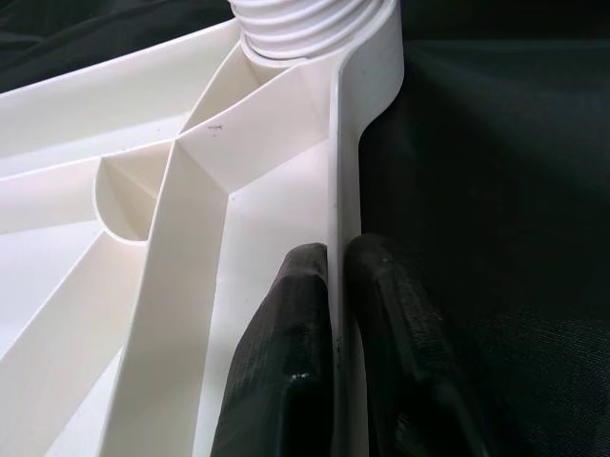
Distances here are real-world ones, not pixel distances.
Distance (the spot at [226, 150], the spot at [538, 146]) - 11 centimeters.
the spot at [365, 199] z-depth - 13 centimeters.
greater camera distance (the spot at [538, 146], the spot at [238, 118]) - The spot at [238, 118].
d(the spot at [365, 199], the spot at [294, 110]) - 5 centimeters.
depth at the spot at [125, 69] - 18 centimeters.
